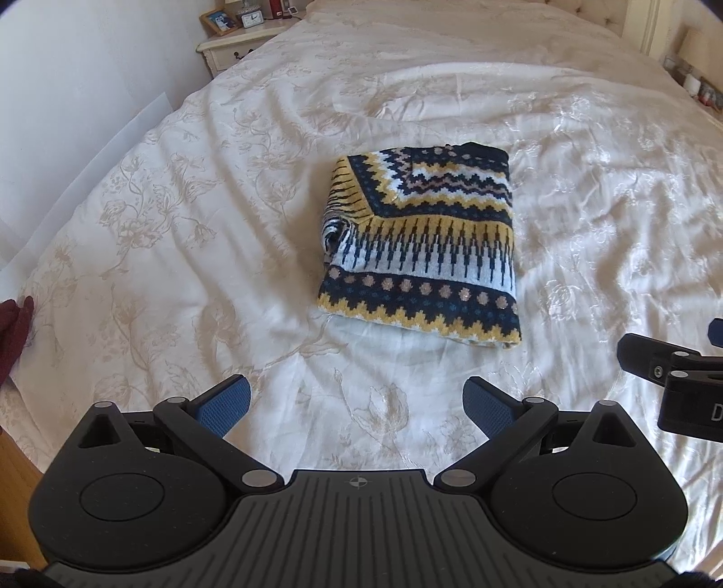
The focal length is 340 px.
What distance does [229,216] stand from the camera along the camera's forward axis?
1.358ft

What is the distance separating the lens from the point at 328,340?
335 mm

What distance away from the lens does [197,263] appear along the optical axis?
1.280 feet

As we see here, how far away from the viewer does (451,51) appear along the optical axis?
717 mm

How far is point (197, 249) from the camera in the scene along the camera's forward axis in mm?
397

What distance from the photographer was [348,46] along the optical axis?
0.74 metres

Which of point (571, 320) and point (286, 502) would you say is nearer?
point (286, 502)

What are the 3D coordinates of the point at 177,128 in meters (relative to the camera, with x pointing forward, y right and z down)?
(0.536, -0.356, -0.343)

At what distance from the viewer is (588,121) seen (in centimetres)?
49.4

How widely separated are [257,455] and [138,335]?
0.659 ft

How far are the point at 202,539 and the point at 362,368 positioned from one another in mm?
279

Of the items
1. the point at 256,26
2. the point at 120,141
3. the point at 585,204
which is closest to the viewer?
the point at 585,204

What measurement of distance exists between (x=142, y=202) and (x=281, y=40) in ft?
2.52

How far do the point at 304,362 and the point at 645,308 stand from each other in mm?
421

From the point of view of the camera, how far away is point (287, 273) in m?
0.37

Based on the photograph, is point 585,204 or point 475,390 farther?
point 585,204

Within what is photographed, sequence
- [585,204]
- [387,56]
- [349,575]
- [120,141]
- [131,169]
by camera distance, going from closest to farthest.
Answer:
[349,575] < [585,204] < [131,169] < [387,56] < [120,141]

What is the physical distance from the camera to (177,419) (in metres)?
0.08

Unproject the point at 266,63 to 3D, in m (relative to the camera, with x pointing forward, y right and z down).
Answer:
(0.707, -0.239, -0.630)

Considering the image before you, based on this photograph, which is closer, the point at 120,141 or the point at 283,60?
the point at 283,60

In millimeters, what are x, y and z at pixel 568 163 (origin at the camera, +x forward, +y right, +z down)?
(434, 342, -222)

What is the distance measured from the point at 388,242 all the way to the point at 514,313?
145mm

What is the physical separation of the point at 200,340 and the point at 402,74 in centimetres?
64.9
